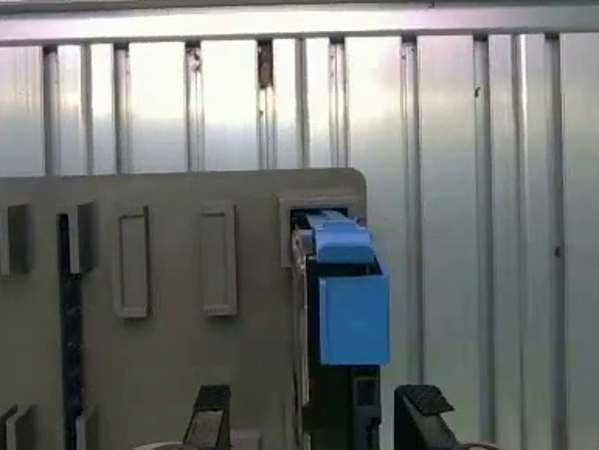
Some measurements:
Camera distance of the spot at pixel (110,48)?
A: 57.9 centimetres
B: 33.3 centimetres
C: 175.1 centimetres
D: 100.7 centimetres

B

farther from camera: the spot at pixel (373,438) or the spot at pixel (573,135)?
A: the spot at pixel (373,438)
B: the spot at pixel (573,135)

B

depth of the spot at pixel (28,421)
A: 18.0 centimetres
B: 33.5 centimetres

B

